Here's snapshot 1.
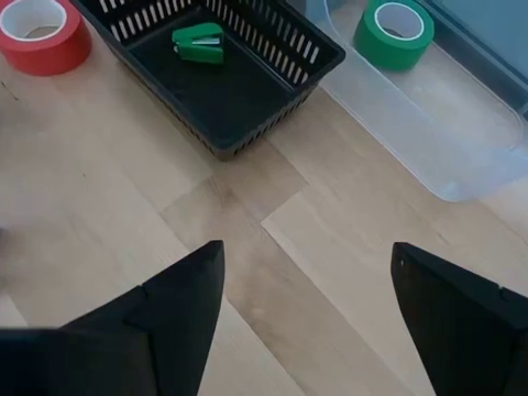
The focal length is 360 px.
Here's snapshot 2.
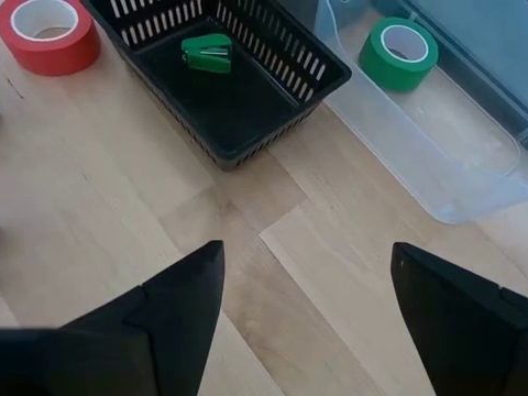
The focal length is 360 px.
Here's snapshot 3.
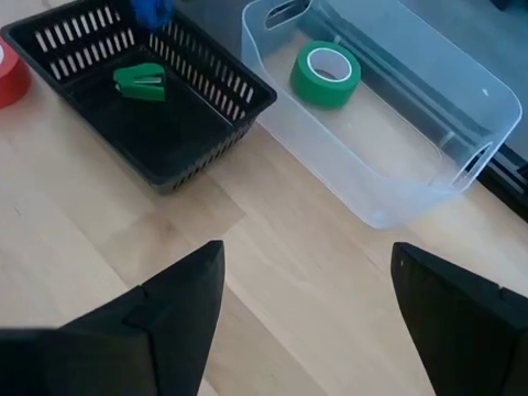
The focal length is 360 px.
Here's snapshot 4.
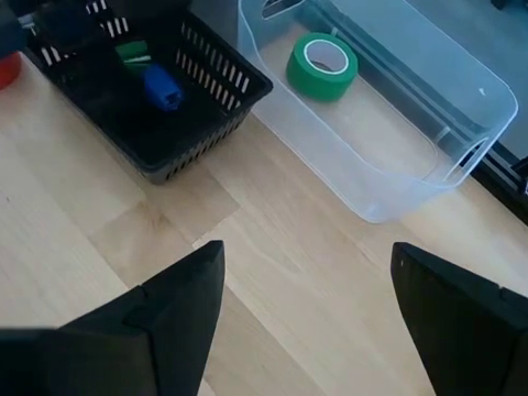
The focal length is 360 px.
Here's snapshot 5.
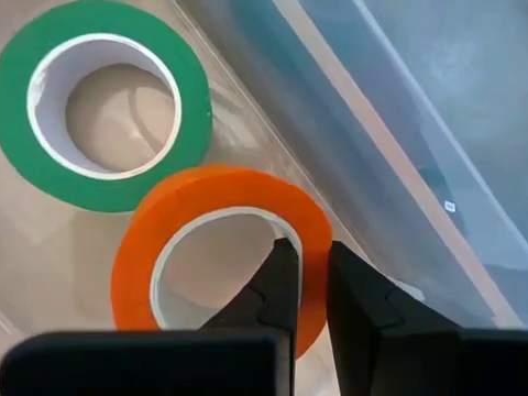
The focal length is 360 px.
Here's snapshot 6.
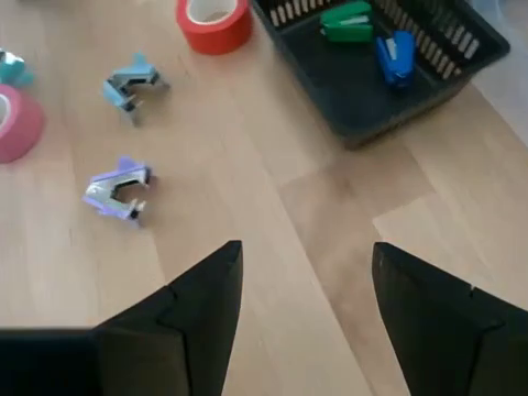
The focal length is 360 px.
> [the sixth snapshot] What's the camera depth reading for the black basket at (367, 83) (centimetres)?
About 26.8 cm.
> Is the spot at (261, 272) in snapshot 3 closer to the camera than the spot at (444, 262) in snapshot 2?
No.
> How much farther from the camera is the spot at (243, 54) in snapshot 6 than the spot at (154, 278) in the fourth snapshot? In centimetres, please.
22.3 cm.
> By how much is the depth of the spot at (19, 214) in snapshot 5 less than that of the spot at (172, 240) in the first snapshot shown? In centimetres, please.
10.5 cm.
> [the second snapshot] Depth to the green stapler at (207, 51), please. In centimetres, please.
About 27.9 cm.
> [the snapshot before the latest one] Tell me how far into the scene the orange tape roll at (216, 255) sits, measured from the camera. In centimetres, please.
About 13.8 cm.
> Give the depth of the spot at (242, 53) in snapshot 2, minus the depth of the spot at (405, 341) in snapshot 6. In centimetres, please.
21.8 cm.
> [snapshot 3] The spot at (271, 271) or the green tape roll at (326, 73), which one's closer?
The spot at (271, 271).
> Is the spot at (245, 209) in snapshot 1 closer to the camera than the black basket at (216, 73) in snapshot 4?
Yes.
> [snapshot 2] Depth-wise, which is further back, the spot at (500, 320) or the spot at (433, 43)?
The spot at (433, 43).
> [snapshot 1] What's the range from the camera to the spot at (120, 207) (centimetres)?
About 23.8 cm.
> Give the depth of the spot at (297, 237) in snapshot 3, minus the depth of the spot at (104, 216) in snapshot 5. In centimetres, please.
13.9 cm.
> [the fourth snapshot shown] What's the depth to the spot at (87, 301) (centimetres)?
About 22.1 cm.
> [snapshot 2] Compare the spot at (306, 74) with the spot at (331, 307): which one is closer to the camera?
The spot at (331, 307).
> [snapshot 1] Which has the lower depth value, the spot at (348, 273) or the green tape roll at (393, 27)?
The spot at (348, 273).
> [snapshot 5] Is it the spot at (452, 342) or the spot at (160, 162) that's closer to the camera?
The spot at (452, 342).
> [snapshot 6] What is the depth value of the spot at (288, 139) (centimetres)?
About 26.5 cm.
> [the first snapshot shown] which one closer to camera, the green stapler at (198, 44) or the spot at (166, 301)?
The spot at (166, 301).
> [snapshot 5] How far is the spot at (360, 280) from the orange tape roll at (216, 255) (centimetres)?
About 7.2 cm.
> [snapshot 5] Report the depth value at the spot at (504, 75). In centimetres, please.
About 15.6 cm.
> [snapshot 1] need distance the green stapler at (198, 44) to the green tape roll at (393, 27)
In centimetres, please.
About 16.4 cm.
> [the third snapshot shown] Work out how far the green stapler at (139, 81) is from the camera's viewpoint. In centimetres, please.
About 28.8 cm.
